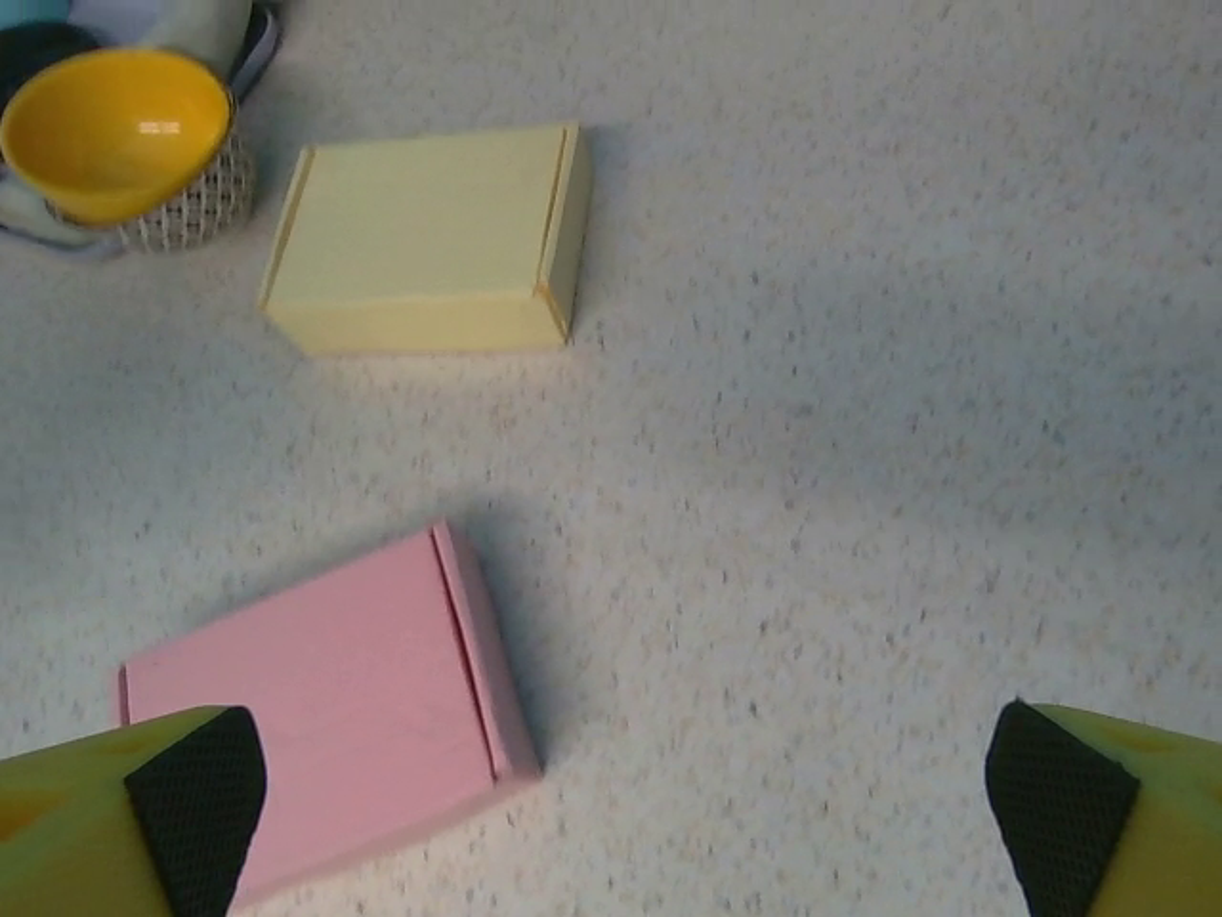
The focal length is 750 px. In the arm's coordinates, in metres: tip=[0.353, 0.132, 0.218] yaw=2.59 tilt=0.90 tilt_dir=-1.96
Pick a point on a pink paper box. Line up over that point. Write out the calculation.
Pink paper box: pixel (371, 673)
Spot straight below the gripper: (736, 783)
Gap right in the picture ≈ -0.131 m
Gap up in the picture ≈ 0.039 m
Picture right, in the arm's axes = (cos(yaw), sin(yaw)) = (cos(2.59), sin(2.59)) = (-0.852, 0.524)
Picture up, in the arm's axes = (-sin(yaw), cos(yaw)) = (-0.524, -0.852)
Move = gap right × picture right + gap up × picture up = -0.131 × (-0.852, 0.524) + 0.039 × (-0.524, -0.852) = (0.091, -0.102) m
New position = tip + move = (0.353, 0.132) + (0.091, -0.102) = (0.444, 0.030) m
Distance to move = √(0.091² + (-0.102)²) = 0.137 m
Already lined up (within 0.02 m)? 0.137 ≥ 0.02, so no
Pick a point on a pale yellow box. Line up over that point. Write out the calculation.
Pale yellow box: pixel (430, 243)
Spot straight below the gripper: (736, 783)
Gap right in the picture ≈ -0.125 m
Gap up in the picture ≈ 0.238 m
Picture right, in the arm's axes = (cos(yaw), sin(yaw)) = (cos(2.59), sin(2.59)) = (-0.852, 0.524)
Picture up, in the arm's axes = (-sin(yaw), cos(yaw)) = (-0.524, -0.852)
Move = gap right × picture right + gap up × picture up = -0.125 × (-0.852, 0.524) + 0.238 × (-0.524, -0.852) = (-0.018, -0.268) m
New position = tip + move = (0.353, 0.132) + (-0.018, -0.268) = (0.335, -0.136) m
Distance to move = √((-0.018)² + (-0.268)²) = 0.269 m
Already lined up (within 0.02 m)? 0.269 ≥ 0.02, so no
